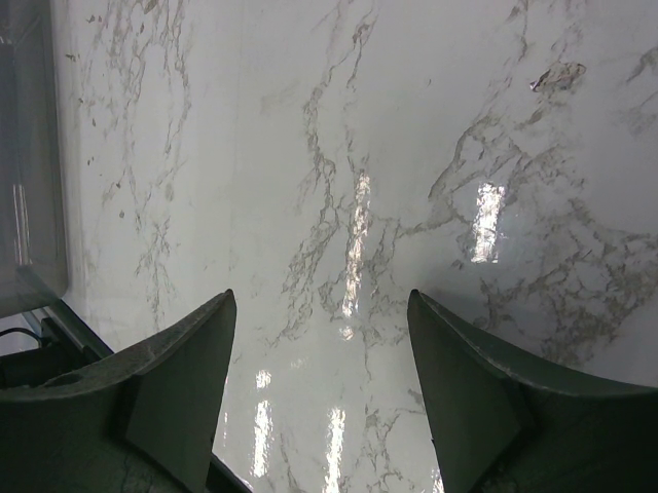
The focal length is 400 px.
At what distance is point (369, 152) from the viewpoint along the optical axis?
16.3 cm

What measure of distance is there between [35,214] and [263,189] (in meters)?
0.38

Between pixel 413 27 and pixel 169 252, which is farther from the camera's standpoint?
pixel 169 252

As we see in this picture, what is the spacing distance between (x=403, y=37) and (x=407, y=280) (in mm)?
91

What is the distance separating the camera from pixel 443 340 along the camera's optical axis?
10.9cm

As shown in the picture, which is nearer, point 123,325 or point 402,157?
point 402,157

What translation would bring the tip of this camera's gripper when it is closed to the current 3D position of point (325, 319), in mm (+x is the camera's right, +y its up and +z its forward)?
(1, -13, 39)

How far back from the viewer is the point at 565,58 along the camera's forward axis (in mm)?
113

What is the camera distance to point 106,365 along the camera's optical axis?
0.278 ft

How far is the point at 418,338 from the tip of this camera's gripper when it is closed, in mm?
37

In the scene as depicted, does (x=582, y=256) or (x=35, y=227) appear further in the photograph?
(x=35, y=227)

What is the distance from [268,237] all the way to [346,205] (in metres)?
0.06

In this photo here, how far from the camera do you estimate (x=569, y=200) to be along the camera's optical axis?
0.380ft

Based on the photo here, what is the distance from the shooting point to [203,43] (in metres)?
0.24

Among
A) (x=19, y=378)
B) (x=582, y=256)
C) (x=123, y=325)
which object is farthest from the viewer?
(x=19, y=378)

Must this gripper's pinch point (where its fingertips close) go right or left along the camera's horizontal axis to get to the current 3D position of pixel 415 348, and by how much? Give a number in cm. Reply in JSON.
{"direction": "right", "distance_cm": 3.4}

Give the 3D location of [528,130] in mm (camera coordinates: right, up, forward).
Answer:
(62, 36, 122)

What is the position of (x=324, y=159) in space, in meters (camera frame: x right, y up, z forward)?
(-0.001, 0.039, 0.180)

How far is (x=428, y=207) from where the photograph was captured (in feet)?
0.48

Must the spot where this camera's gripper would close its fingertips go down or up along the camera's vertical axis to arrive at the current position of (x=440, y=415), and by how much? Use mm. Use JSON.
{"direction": "down", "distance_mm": 27}

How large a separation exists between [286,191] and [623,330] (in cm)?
14.5

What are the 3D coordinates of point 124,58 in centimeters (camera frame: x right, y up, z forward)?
(-16.3, 15.3, 32.1)

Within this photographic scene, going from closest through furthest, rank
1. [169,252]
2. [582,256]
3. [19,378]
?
[582,256], [169,252], [19,378]

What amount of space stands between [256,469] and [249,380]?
5.4 centimetres

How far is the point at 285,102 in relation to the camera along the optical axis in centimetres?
19.5

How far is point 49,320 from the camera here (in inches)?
20.01

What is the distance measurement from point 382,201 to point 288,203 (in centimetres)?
5.7
